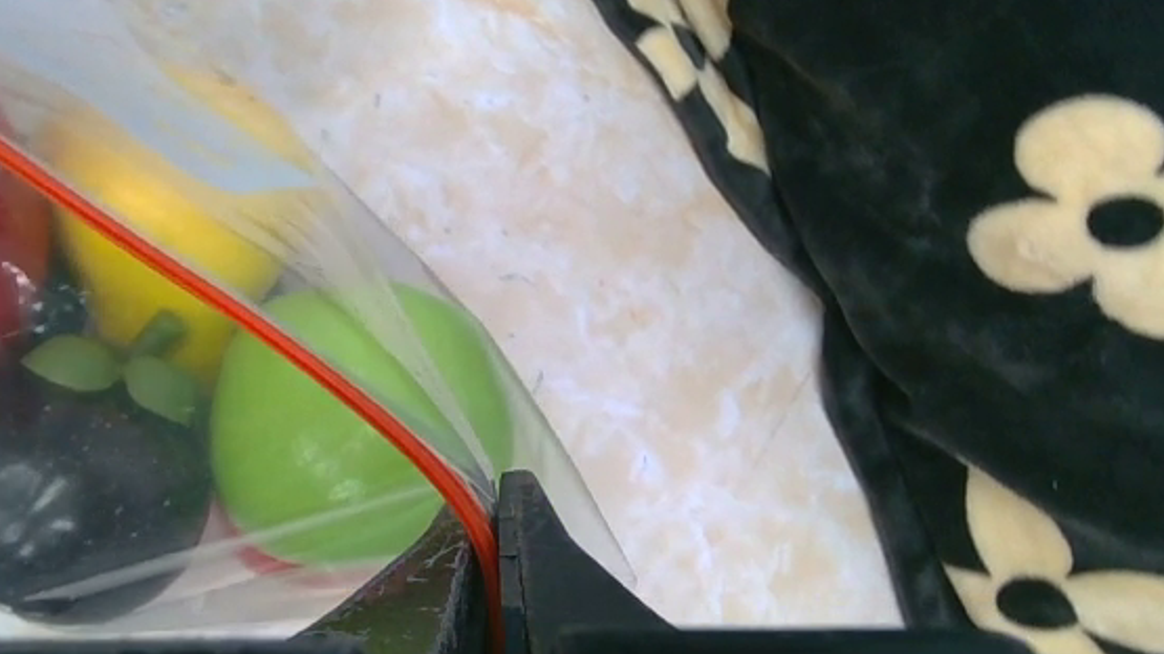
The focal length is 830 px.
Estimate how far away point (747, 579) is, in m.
0.41
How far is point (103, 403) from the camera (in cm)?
19.3
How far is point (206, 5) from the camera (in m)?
0.35
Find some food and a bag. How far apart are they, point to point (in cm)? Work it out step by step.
Food: at (57, 474), depth ~ 18.6 cm
Bag: at (166, 395), depth ~ 19.7 cm
Offset in the image plane ~ 2.7 cm
Depth offset = 19.7 - 18.6 = 1.1 cm
Distance = sqrt(offset in the image plane**2 + depth offset**2) = sqrt(2.7**2 + 1.1**2) = 2.9 cm
